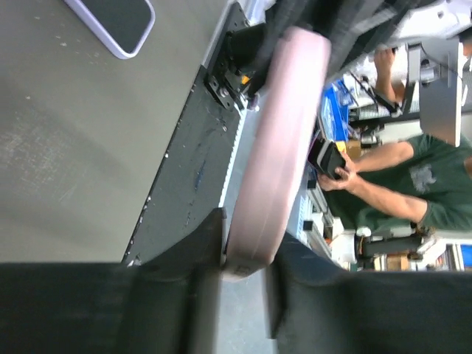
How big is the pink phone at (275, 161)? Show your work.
Actual size ≈ 7.2 cm
Opposite edges: (247, 275), (309, 31)
Size in the image = √((309 - 247)² + (275 - 31)²) = 252 px
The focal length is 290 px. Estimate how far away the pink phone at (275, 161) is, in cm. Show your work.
Distance from the camera = focal length × actual size / size in the image = 290 × 7.2 / 252 = 8.3 cm
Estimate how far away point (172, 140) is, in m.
0.329
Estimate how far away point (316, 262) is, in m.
0.077
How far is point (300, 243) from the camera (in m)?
0.096
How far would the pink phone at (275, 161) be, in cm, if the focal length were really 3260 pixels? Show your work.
Distance from the camera = focal length × actual size / size in the image = 3260 × 7.2 / 252 = 93.1 cm
